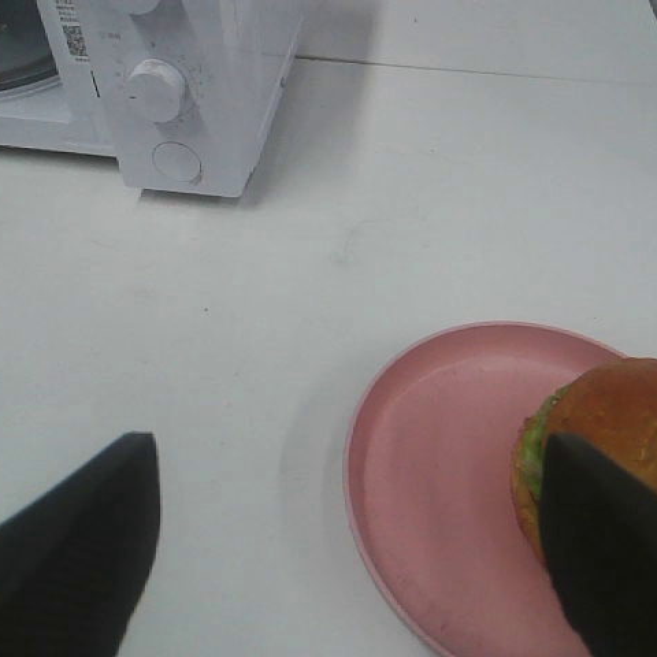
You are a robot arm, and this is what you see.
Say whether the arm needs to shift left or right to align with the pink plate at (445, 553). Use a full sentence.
For alignment with the pink plate at (445, 553), the direction of travel is right.

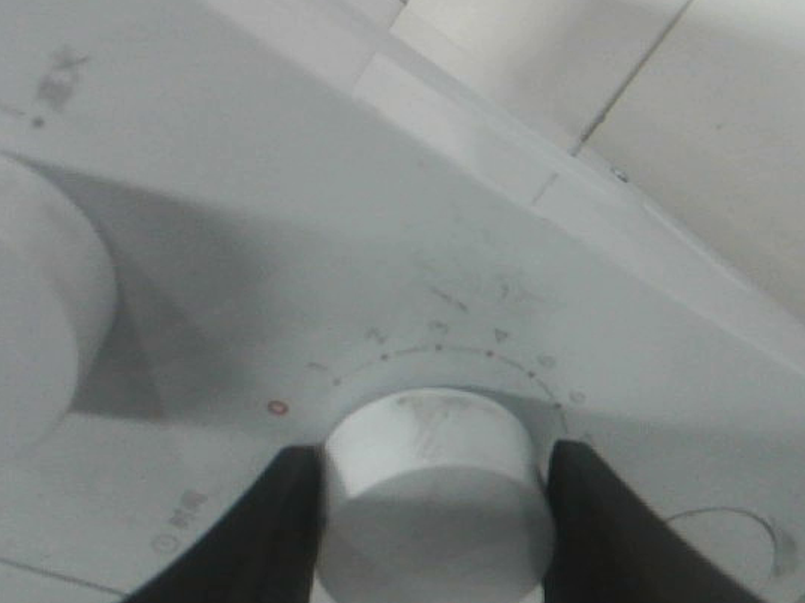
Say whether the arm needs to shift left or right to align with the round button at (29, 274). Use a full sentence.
For alignment with the round button at (29, 274), the direction of travel is left.

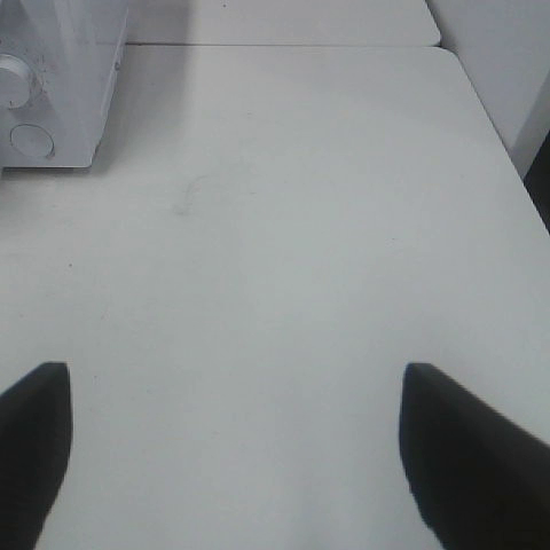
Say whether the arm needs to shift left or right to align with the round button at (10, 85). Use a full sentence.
For alignment with the round button at (10, 85), the direction of travel is left.

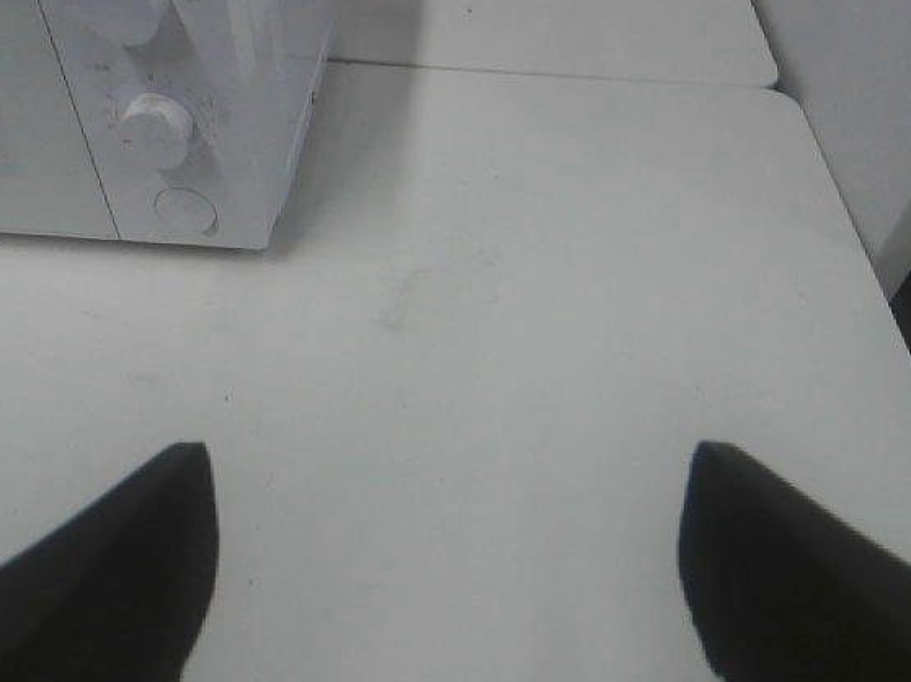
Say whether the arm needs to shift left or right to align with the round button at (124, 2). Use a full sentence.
For alignment with the round button at (124, 2), the direction of travel is left.

